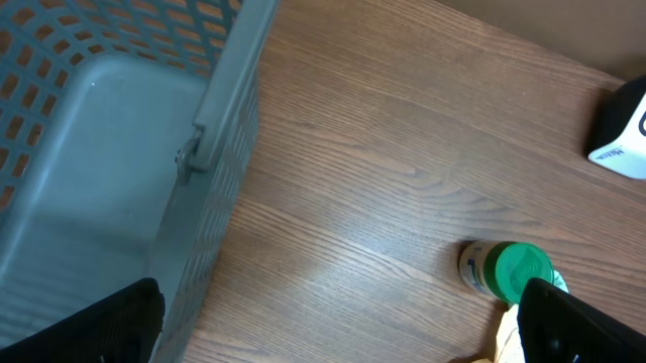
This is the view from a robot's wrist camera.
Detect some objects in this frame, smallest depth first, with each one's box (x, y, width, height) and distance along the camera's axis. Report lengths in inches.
1. jar with green lid: [458, 241, 96, 63], 11.4 in
2. gray plastic basket: [0, 0, 277, 362], 16.2 in

